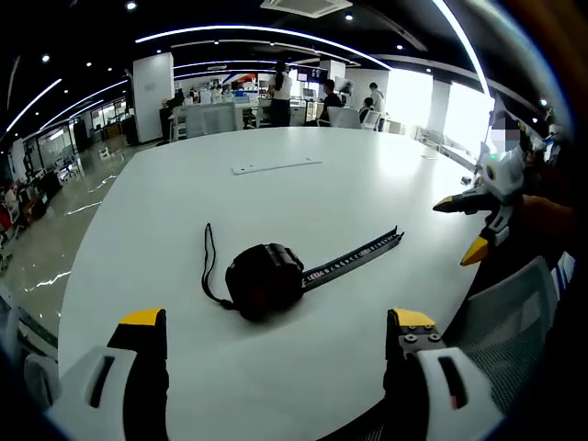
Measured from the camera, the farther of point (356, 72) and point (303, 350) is point (356, 72).
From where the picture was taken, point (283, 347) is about 18.8 centimeters away.
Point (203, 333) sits 19.1 centimeters from the camera.
